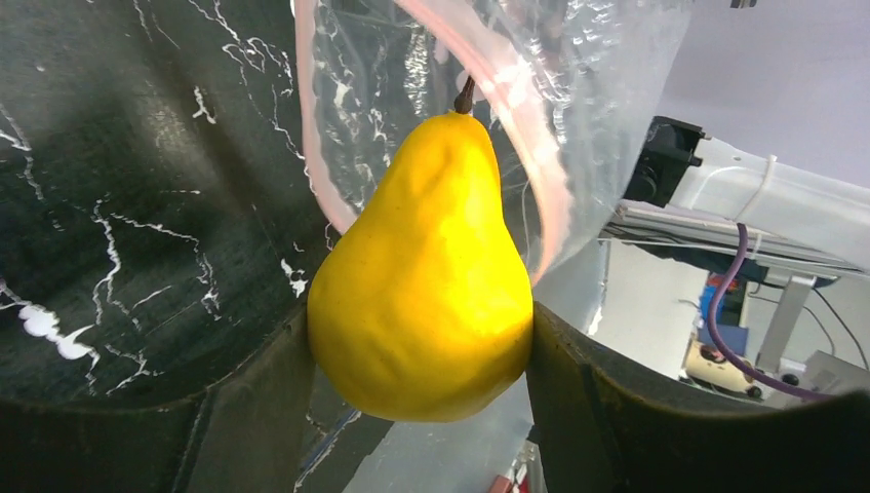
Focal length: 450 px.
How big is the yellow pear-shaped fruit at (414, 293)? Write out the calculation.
Real span ≈ 6.9 cm
Opposite edges: (383, 179), (449, 420)
Span in the image = √((449 − 383)² + (420 − 179)²) = 250 px
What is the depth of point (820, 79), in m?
0.573
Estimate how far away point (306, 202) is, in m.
0.246
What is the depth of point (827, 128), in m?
0.599
